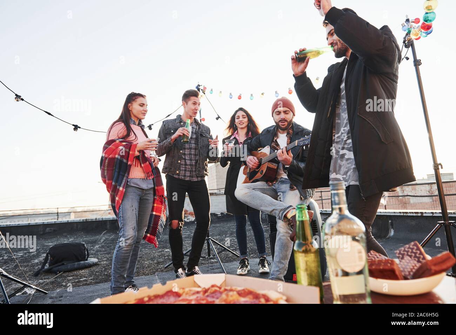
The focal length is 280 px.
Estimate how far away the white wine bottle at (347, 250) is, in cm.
78.7
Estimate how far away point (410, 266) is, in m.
0.92
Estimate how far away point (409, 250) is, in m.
0.97
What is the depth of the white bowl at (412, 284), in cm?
81.3
